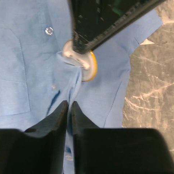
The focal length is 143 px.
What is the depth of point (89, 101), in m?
0.222
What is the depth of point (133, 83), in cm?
25.2
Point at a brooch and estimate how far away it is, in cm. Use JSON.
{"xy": [92, 70], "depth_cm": 13.0}
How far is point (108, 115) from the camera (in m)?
0.229
